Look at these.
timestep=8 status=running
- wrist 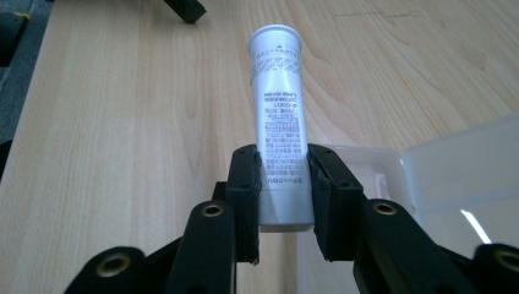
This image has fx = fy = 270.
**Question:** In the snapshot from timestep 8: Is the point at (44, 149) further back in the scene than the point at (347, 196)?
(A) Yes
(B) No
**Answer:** A

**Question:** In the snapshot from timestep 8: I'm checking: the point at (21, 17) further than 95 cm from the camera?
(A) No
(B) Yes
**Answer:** B

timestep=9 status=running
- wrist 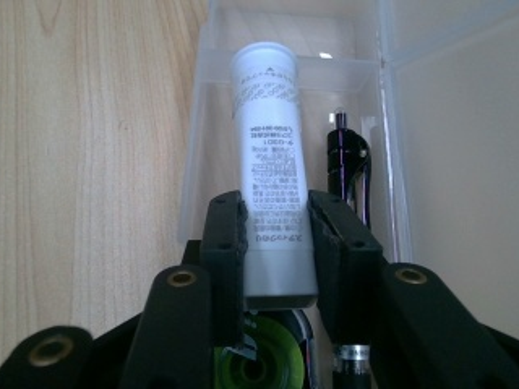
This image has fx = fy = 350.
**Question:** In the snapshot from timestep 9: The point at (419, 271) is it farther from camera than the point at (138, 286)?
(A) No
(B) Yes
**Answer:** A

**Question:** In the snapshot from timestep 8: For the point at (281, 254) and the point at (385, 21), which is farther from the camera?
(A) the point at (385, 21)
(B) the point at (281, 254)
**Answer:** A

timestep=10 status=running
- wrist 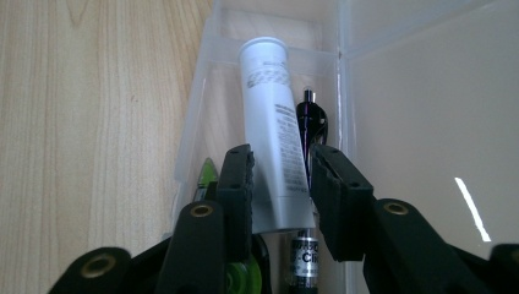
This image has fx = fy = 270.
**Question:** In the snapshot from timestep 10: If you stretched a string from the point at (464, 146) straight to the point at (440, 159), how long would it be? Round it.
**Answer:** 2 cm

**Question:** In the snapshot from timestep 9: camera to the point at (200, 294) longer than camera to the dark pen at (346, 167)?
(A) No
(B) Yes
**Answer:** A

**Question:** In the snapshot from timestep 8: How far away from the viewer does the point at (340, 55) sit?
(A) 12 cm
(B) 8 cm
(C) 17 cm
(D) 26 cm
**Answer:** D

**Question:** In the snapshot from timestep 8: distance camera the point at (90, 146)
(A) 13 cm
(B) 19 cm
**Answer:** B

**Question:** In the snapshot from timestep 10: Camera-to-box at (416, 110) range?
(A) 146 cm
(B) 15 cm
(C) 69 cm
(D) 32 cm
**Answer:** B

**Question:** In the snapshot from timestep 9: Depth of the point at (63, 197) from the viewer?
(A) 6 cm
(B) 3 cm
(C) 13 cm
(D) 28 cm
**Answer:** C

